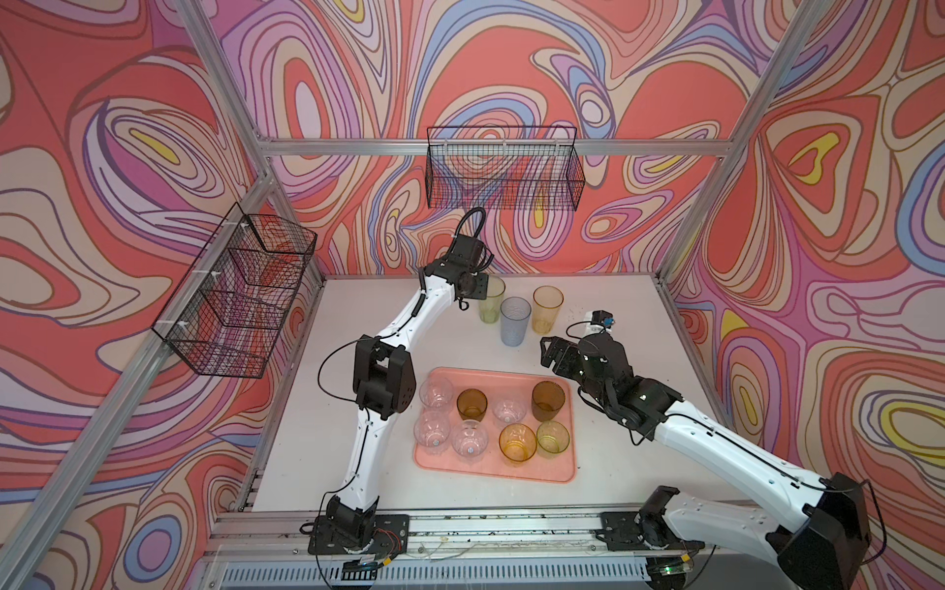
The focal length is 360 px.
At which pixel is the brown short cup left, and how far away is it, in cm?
(472, 401), 87.2 cm
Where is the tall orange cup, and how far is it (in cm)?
(547, 300), 98.9 cm
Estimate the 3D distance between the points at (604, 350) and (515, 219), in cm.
65.0
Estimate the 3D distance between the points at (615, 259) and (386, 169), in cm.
79.5
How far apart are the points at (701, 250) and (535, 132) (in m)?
0.61
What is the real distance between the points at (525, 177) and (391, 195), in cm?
38.7
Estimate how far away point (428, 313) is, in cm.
65.3
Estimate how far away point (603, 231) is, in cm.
114.6
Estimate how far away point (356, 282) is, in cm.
125.8
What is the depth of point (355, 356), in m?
0.60
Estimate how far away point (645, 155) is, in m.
0.96
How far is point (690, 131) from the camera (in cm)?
90.8
